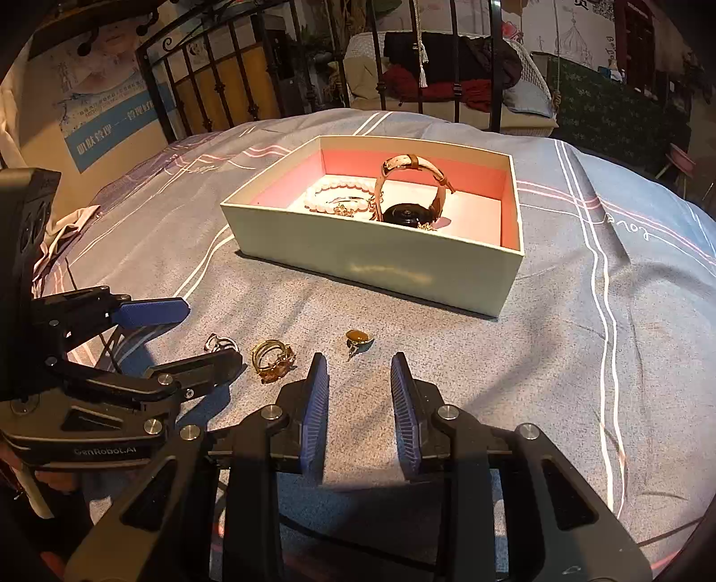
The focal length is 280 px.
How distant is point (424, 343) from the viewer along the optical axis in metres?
0.140

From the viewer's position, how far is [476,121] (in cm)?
100.9

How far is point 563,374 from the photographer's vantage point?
0.105 meters

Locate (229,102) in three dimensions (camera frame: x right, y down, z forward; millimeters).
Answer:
(-458, -672, 748)

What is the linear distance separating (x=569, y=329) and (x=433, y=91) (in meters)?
1.313

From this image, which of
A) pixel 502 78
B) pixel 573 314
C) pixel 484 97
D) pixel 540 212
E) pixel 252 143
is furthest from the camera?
pixel 484 97

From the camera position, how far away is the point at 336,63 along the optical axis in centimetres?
105.4

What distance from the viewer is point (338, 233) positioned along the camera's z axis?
15.1 cm

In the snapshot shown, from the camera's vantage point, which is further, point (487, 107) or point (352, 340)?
point (487, 107)

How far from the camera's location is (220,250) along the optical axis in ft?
0.703

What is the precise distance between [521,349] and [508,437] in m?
0.075

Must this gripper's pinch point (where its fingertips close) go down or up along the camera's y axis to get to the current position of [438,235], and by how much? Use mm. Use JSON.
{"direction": "up", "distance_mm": 62}

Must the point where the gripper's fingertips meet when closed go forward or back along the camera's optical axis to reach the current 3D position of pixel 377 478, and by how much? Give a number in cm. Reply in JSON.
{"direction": "back", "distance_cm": 3.3}

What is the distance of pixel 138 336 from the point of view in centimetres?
15.5

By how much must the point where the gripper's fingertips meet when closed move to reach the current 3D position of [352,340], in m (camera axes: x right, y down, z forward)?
(-0.003, -0.010, 0.013)

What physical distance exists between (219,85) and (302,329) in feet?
3.355

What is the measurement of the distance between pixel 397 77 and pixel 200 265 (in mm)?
1367

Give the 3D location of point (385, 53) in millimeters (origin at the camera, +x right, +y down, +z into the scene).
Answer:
(166, -1329, 1120)

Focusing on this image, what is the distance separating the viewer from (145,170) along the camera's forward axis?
54.9 cm

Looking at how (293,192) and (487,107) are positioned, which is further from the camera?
(487,107)

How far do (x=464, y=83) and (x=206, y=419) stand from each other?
58.83 inches

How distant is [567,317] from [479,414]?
3.22 inches

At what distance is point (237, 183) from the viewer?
29.5 cm

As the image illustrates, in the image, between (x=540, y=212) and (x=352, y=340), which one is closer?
(x=352, y=340)

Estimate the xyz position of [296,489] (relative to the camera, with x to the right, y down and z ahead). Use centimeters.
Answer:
(-2.6, 8.7, 9.5)

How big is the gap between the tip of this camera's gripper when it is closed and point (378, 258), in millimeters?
59

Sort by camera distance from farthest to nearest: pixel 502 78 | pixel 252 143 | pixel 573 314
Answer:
pixel 502 78, pixel 252 143, pixel 573 314
